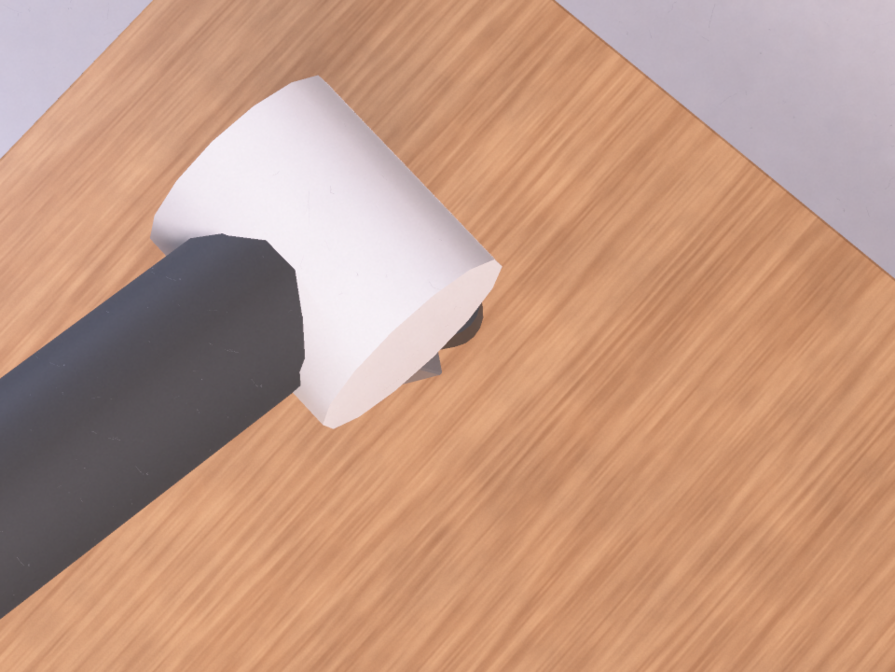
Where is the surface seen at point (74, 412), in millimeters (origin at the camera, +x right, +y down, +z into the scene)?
(-152, 31, 1316)

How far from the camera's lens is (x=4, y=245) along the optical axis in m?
1.921

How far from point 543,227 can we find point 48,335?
0.984 feet

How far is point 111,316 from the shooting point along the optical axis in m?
1.344

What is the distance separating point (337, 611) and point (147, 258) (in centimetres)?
24.0

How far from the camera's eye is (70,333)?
4.422 feet

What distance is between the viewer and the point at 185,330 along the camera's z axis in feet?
4.392

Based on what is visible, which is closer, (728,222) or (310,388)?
(310,388)

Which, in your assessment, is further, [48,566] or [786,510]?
[786,510]

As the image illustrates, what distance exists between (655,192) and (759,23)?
0.711m

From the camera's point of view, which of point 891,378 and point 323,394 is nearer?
point 323,394

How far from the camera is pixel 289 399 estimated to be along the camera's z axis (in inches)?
74.71

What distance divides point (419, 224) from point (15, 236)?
0.606 metres

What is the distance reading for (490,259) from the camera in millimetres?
1383

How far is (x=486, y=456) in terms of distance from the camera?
1.890 metres

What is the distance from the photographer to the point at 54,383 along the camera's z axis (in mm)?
1322

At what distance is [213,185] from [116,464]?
0.429 ft

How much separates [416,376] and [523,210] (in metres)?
0.288

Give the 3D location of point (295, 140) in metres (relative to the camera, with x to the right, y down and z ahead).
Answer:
(-0.064, -0.083, 1.369)

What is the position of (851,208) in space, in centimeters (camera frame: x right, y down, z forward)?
(32.1, -10.1, 257.3)

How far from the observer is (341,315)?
1.353 metres
